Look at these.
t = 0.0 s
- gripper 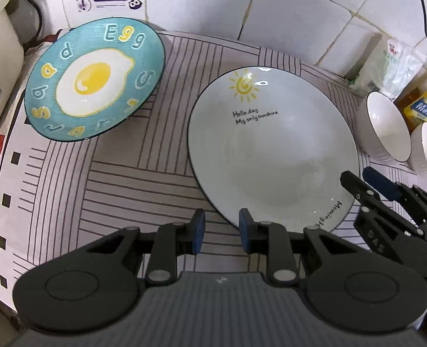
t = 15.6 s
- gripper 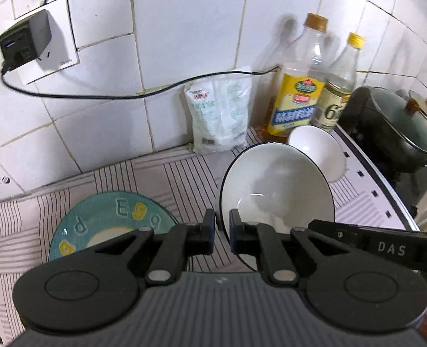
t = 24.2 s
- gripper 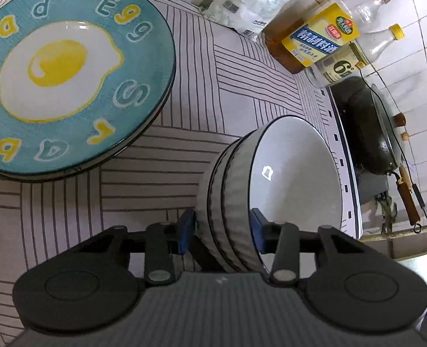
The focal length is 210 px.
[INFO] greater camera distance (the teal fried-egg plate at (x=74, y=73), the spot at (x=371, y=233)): the spot at (x=371, y=233)
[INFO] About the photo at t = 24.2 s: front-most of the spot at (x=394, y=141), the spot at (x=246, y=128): the spot at (x=246, y=128)
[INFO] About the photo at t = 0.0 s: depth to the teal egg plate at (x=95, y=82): 22.5 centimeters
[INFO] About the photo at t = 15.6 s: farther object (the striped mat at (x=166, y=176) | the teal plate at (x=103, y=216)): the striped mat
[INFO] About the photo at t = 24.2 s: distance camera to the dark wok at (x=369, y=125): 42.2 centimeters
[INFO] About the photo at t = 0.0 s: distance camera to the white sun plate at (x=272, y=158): 21.7 centimeters
